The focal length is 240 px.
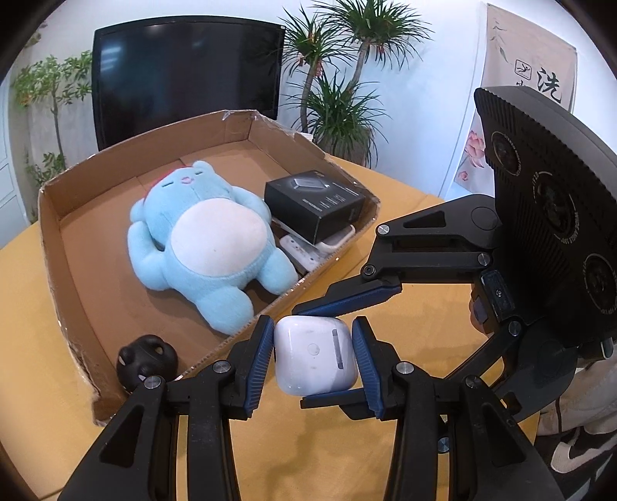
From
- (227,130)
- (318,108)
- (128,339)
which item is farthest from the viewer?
(318,108)

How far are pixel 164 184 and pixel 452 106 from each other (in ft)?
6.255

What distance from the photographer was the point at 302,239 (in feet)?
0.997

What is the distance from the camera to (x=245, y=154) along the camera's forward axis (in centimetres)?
43.5

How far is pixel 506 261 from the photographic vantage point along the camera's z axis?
3.36 inches

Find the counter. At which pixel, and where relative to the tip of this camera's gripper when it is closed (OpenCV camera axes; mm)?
(385, 454), offset (73, 151, 30)

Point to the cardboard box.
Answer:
[53, 239]

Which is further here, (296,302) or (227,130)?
(227,130)

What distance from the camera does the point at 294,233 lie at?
0.309 m

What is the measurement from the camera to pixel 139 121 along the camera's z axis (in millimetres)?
743

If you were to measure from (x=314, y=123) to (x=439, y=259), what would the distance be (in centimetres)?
159.7

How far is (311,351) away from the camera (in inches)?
4.18

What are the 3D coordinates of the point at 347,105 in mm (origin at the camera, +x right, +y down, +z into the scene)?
(236, -963, 1241)

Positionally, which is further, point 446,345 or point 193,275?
point 446,345

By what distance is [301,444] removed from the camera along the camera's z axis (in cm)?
16.7

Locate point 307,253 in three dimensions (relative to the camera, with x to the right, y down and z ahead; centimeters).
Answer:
(-0.2, -0.8, 30.1)

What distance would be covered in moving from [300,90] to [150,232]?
1663 mm

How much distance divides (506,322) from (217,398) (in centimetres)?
11.7

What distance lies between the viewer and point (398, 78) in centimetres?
131.4
